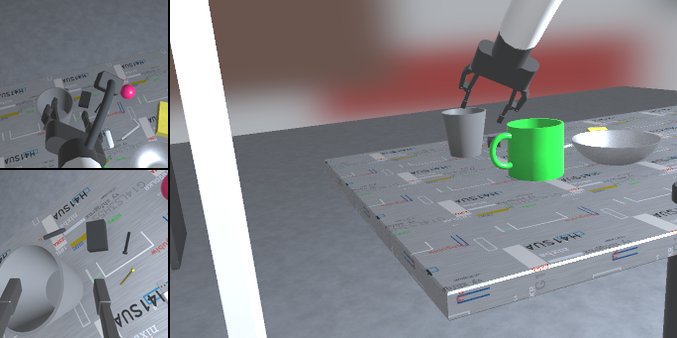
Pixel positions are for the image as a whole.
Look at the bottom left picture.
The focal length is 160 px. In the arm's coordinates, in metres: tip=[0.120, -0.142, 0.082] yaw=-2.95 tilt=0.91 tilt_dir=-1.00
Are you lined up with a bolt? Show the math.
Bolt: pixel (127, 275)
Going straight down, the gripper lands at: (71, 286)
Gap right in the picture ≈ 0.056 m
Gap up in the picture ≈ 0.014 m
Picture right, in the arm's axes = (cos(yaw), sin(yaw)) = (cos(-2.95), sin(-2.95)) = (-0.982, -0.190)
Picture up, in the arm's axes = (-sin(yaw), cos(yaw)) = (0.190, -0.982)
Move = gap right · picture right + gap up · picture up = 0.056 · (-0.982, -0.190) + 0.014 · (0.190, -0.982) = (-0.052, -0.024) m
New position = tip + move = (0.120, -0.142) + (-0.052, -0.024) = (0.068, -0.166) m
Distance to move = √((-0.052)² + (-0.024)²) = 0.057 m
Lined up (within 0.02 m)? 0.057 ≥ 0.02, so no
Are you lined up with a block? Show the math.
Block: pixel (96, 236)
Going straight down, the gripper lands at: (71, 286)
Gap right in the picture ≈ 0.022 m
Gap up in the picture ≈ 0.067 m
Picture right, in the arm's axes = (cos(yaw), sin(yaw)) = (cos(-2.95), sin(-2.95)) = (-0.982, -0.190)
Picture up, in the arm's axes = (-sin(yaw), cos(yaw)) = (0.190, -0.982)
Move = gap right · picture right + gap up · picture up = 0.022 · (-0.982, -0.190) + 0.067 · (0.190, -0.982) = (-0.009, -0.070) m
New position = tip + move = (0.120, -0.142) + (-0.009, -0.070) = (0.111, -0.212) m
Distance to move = √((-0.009)² + (-0.070)²) = 0.071 m
Lined up (within 0.02 m)? 0.071 ≥ 0.02, so no
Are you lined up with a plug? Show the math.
Plug: pixel (52, 234)
Going straight down, the gripper lands at: (71, 286)
Gap right in the picture ≈ -0.053 m
Gap up in the picture ≈ 0.085 m
Picture right, in the arm's axes = (cos(yaw), sin(yaw)) = (cos(-2.95), sin(-2.95)) = (-0.982, -0.190)
Picture up, in the arm's axes = (-sin(yaw), cos(yaw)) = (0.190, -0.982)
Move = gap right · picture right + gap up · picture up = -0.053 · (-0.982, -0.190) + 0.085 · (0.190, -0.982) = (0.068, -0.073) m
New position = tip + move = (0.120, -0.142) + (0.068, -0.073) = (0.188, -0.215) m
Distance to move = √(0.068² + (-0.073)²) = 0.100 m
Lined up (within 0.02 m)? 0.100 ≥ 0.02, so no
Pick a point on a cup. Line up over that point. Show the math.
Cup: pixel (37, 287)
Going straight down, the gripper lands at: (71, 286)
Gap right in the picture ≈ -0.065 m
Gap up in the picture ≈ 0.000 m
Picture right, in the arm's axes = (cos(yaw), sin(yaw)) = (cos(-2.95), sin(-2.95)) = (-0.982, -0.190)
Picture up, in the arm's axes = (-sin(yaw), cos(yaw)) = (0.190, -0.982)
Move = gap right · picture right + gap up · picture up = -0.065 · (-0.982, -0.190) + 0.000 · (0.190, -0.982) = (0.064, 0.012) m
New position = tip + move = (0.120, -0.142) + (0.064, 0.012) = (0.184, -0.130) m
Distance to move = √(0.064² + 0.012²) = 0.065 m
Lined up to begin with (within 0.02 m)? 0.065 ≥ 0.02, so no
